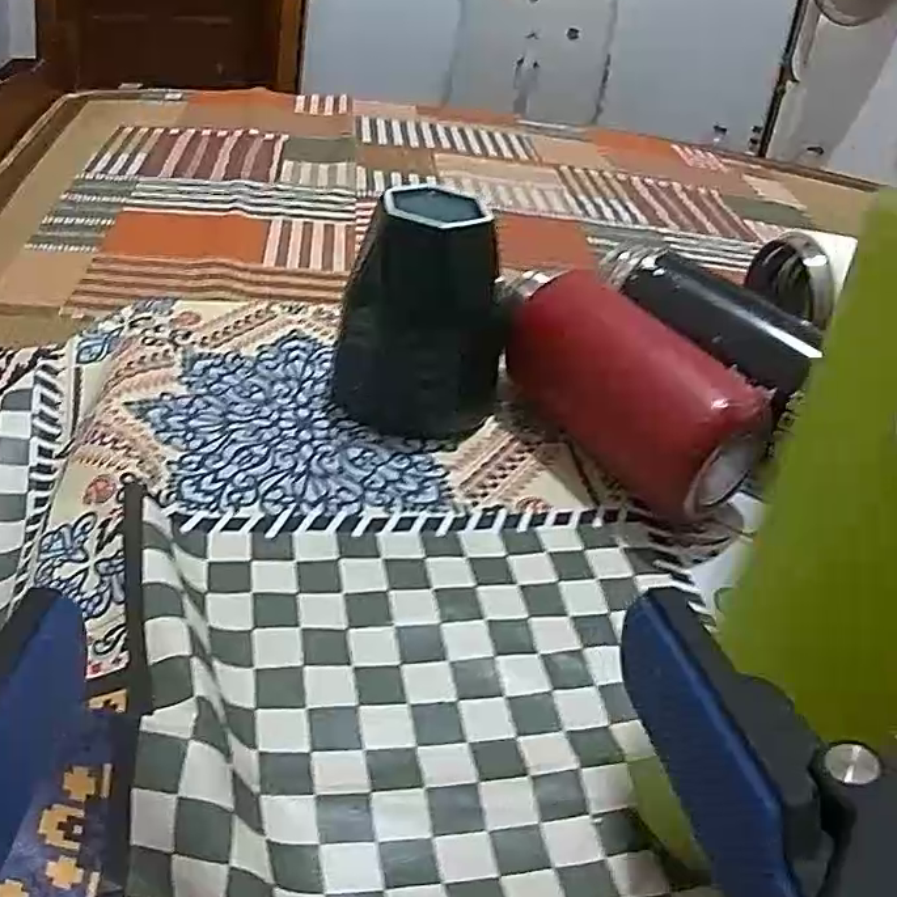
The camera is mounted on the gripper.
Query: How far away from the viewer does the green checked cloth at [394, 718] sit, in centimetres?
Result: It's roughly 21.7 centimetres from the lens.
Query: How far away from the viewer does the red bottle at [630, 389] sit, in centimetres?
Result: It's roughly 28.4 centimetres from the lens.
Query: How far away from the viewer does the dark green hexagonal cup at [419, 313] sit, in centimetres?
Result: It's roughly 30.7 centimetres from the lens.
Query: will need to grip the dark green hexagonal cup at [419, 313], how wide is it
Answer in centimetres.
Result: 6.8 centimetres or so.
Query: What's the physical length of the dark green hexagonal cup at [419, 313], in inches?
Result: close to 4.1 inches
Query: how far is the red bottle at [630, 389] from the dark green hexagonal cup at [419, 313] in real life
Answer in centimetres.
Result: Roughly 8.5 centimetres in a straight line.
